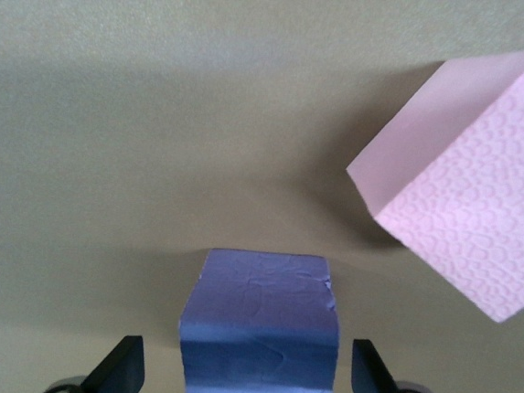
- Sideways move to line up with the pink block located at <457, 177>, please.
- Right by 6.3 cm
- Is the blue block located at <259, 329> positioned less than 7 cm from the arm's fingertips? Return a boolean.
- True
